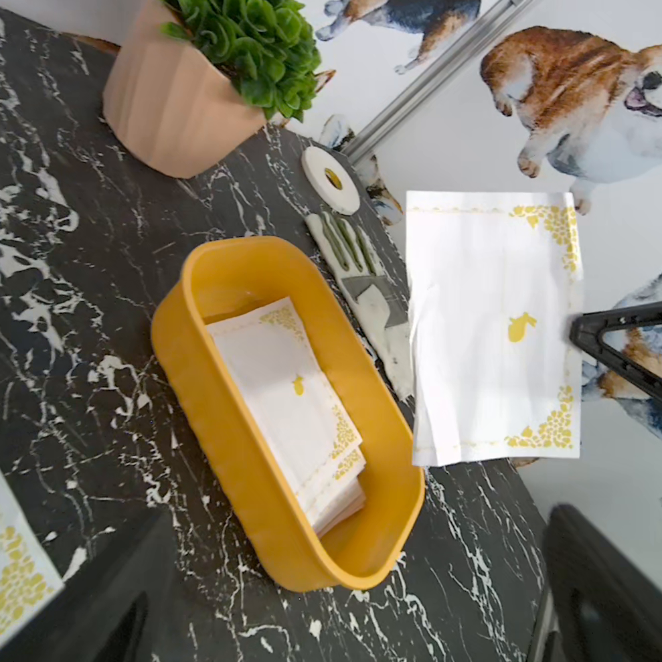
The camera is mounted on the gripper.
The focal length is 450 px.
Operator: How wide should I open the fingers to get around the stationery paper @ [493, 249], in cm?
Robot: 8.5 cm.
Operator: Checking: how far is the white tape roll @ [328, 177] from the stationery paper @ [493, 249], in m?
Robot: 0.515 m.
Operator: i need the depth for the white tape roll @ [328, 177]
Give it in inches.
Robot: 28.4 in.
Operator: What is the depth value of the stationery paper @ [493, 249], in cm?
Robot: 23.9 cm.
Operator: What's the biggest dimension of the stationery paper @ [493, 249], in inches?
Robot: 5.2 in.
